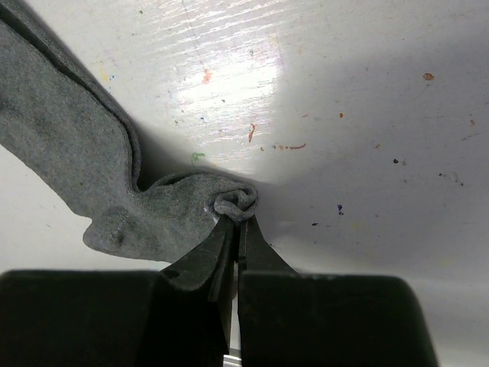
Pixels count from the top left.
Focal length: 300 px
**What about the dark grey mid-length fabric sock at x=62, y=125, within 14 centimeters of the jaw tips? Reply YES or NO.**
YES

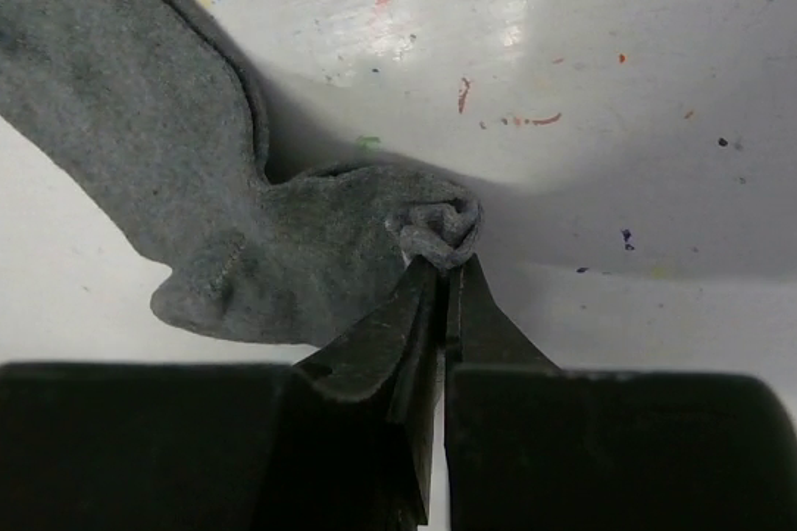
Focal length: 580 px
**What about the dark grey mid-length fabric sock at x=112, y=71, within 5.2 centimeters of the jaw tips? Reply YES or NO.**
NO

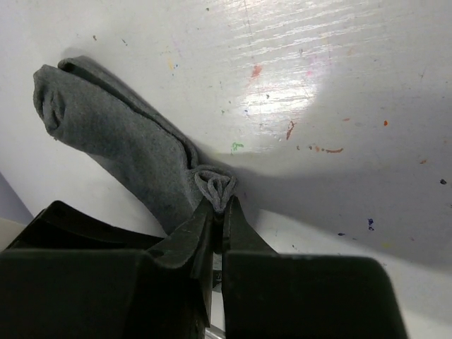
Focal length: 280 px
**What about the dark grey mid-length fabric sock at x=87, y=109, within 4 centimeters of the jaw tips? Reply YES or NO.**
NO

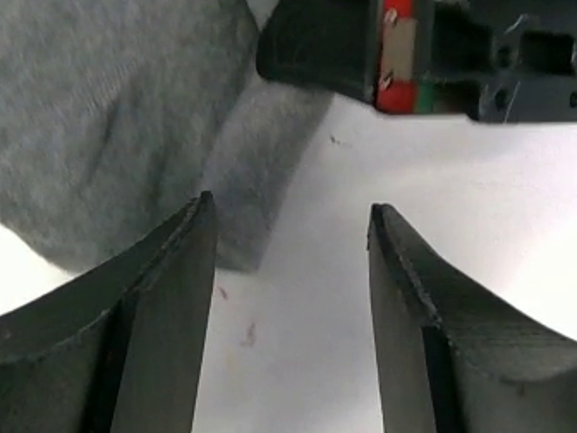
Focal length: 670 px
**What about the dark grey mid-length fabric sock at x=43, y=21, within 4 centimeters of the jaw tips? Reply YES or NO.**
NO

